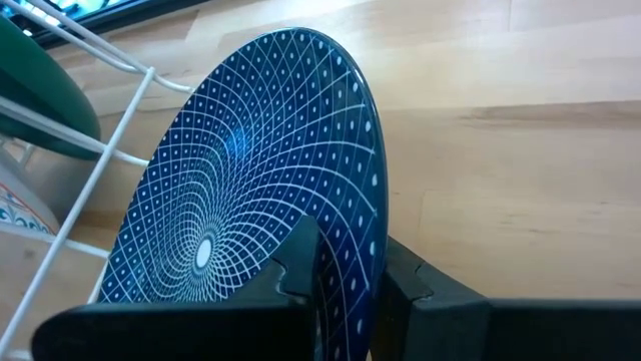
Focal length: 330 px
1. i need the depth for point (604, 161)
Tell me briefly.
About 0.117 m.
2. Not the pixel distance, the real one: how far is point (226, 213) from point (388, 298)? Tell me briefly.
It's about 0.098 m.
3. For this image, determine the depth of point (226, 213). Tell me briefly.
Looks like 0.150 m.
4. In terms of distance from the camera, by what margin does point (610, 88) exceed point (388, 298)? Tell me briefly.
Something like 0.055 m.
